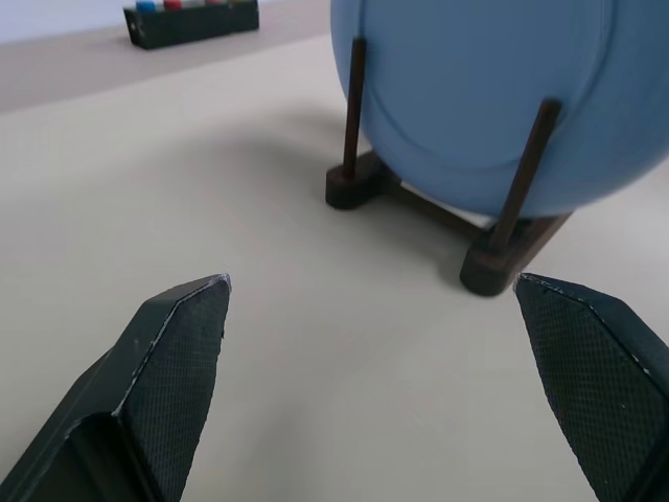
extra camera distance the surface at (x=623, y=175) compared to the surface at (x=116, y=368) ... 114 mm
the surface at (x=377, y=200)-the surface at (x=408, y=26) closer to camera ... The surface at (x=408, y=26)
the surface at (x=421, y=35) camera distance ... 193 mm
the surface at (x=421, y=35)–the surface at (x=206, y=381) distance ... 182 mm
point-to-point distance the surface at (x=623, y=327)–the surface at (x=116, y=368) ... 81 mm
distance from camera to the surface at (x=206, y=381) ... 84 mm
the surface at (x=377, y=200) ↔ the surface at (x=623, y=175) distance ... 142 mm
